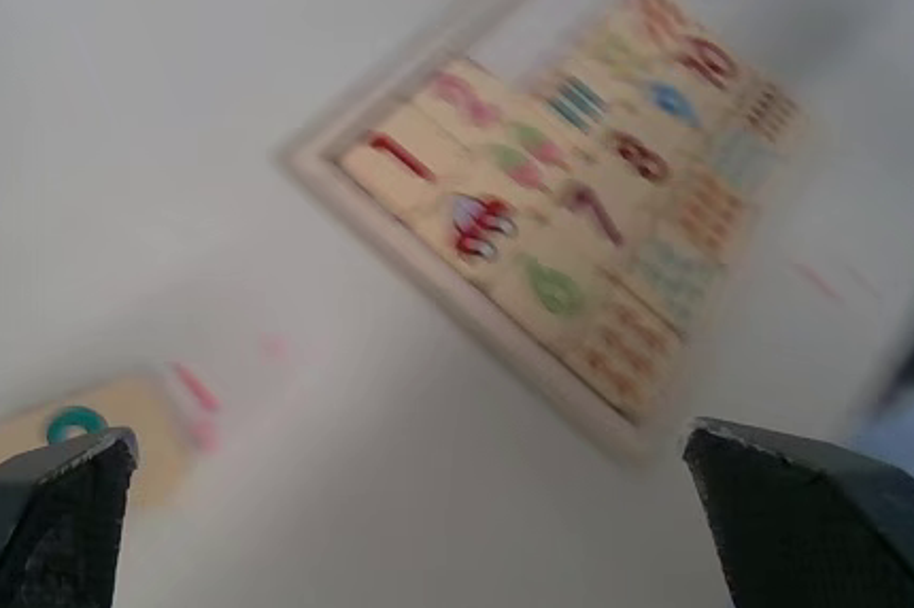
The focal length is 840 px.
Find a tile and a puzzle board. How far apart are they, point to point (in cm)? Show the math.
Tile: pixel (407, 158), depth ≈ 24.2 cm
Puzzle board: pixel (568, 162), depth ≈ 26.3 cm
Gap across the image ≈ 5.3 cm
Depth gap = 26.3 - 24.2 = 2.1 cm
Distance = √(gap across the image² + depth gap²) = √(5.3² + 2.1²) = 5.7 cm
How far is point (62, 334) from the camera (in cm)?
18.8
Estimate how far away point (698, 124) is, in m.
0.294
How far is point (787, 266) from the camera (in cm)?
28.2
